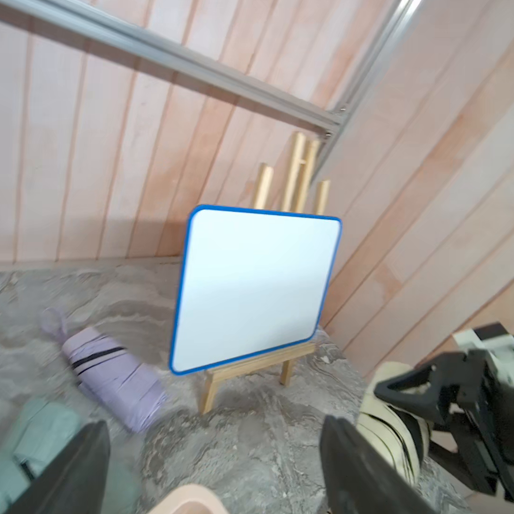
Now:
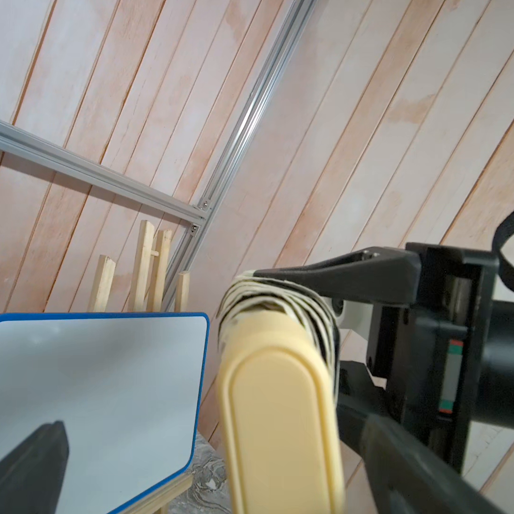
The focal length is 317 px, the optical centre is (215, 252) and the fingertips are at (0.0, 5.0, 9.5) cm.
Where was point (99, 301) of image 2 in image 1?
[259, 201]
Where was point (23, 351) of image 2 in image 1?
[217, 233]
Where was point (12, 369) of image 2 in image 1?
[210, 245]
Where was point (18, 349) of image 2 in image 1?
[214, 231]
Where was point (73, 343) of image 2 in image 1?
[248, 231]
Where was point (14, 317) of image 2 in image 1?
[211, 207]
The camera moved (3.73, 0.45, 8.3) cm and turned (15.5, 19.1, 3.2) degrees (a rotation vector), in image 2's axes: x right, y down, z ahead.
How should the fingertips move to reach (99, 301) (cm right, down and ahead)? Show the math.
In image 1: (259, 201)
Lens distortion: small
With the camera's turn undone = (259, 201) rotated by (-15.5, -19.1, -3.2) degrees = (151, 289)
Parallax in x = 151 - 99 = 52 px
Pixels from centre = 151 - 215 = -64 px
Depth = (focal length · move right - pixels from centre · move ahead) / parallax = (317 · 3.73 - (-64) · 8.3) / 52 = (1182.41 - (-531.2)) / 52 = 1713.61 / 52 = 33.0 cm
Right of the camera ≈ -12.0 cm
Down from the camera ≈ 4.8 cm
Offset = (right, down, depth) - fingertips = (-12.0, 4.8, 33.0) - (0.0, 5.0, 9.5) = (-12.0, -0.2, 23.5) cm
Would the fingertips close on that exact spot? no
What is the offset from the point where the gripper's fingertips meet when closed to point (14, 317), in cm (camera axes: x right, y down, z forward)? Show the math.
In image 1: (211, 207)
Lens distortion: small
With the camera's turn undone = (211, 207) rotated by (-15.5, -19.1, -3.2) degrees = (100, 297)
Parallax in x = 100 - 14 = 86 px
Pixels from centre = 100 - 215 = -115 px
Depth = (focal length · move right - pixels from centre · move ahead) / parallax = (317 · 3.73 - (-115) · 8.3) / 86 = (1182.41 - (-954.5)) / 86 = 2136.91 / 86 = 24.8 cm
Right of the camera ≈ -15.6 cm
Down from the camera ≈ 4.8 cm
Offset = (right, down, depth) - fingertips = (-15.6, 4.8, 24.8) - (0.0, 5.0, 9.5) = (-15.6, -0.2, 15.3) cm
Would the fingertips close on that exact spot? no
